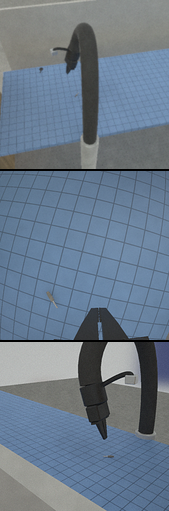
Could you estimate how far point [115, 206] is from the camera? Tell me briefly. About 28.4 centimetres.
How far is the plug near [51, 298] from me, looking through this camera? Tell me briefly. The camera is 27.3 centimetres from the plug near [51, 298].
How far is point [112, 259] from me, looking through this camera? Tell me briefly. Its depth is about 27.9 centimetres.
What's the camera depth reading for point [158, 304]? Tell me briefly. Close to 27.0 centimetres.
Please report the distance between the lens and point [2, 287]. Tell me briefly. 28.7 centimetres or so.
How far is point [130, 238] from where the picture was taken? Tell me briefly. Around 27.9 centimetres.
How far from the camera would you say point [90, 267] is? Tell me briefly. Estimated at 28.0 centimetres.
